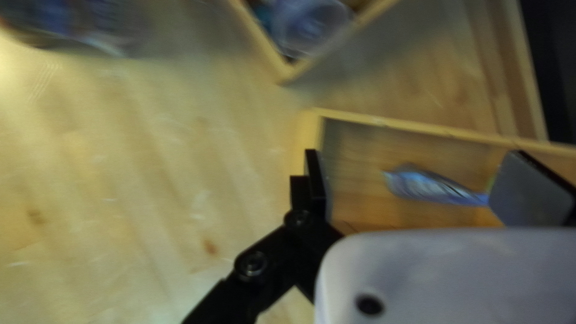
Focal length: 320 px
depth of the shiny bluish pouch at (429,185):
36 cm.
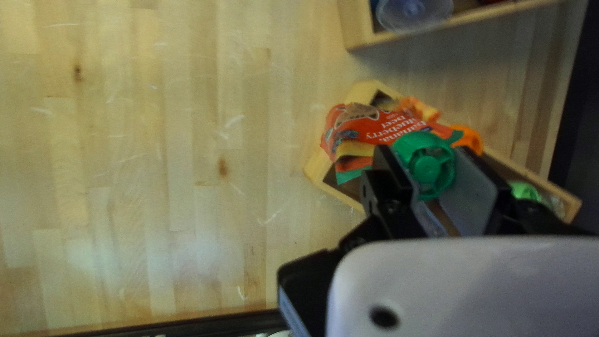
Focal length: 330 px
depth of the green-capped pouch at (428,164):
15 cm.
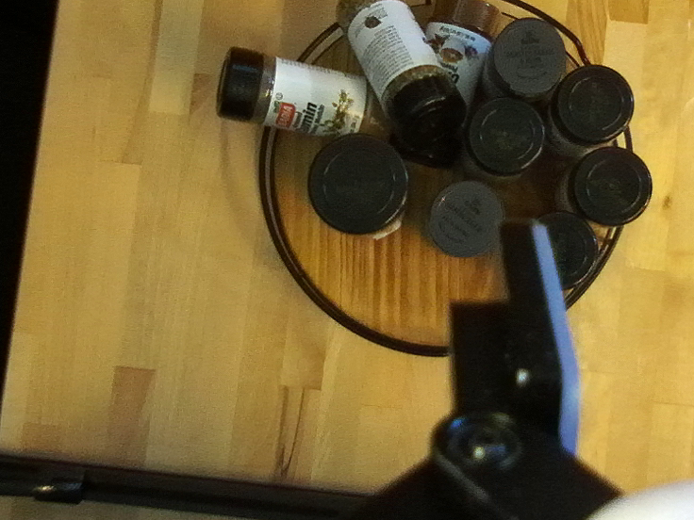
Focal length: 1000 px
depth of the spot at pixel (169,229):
69 cm.
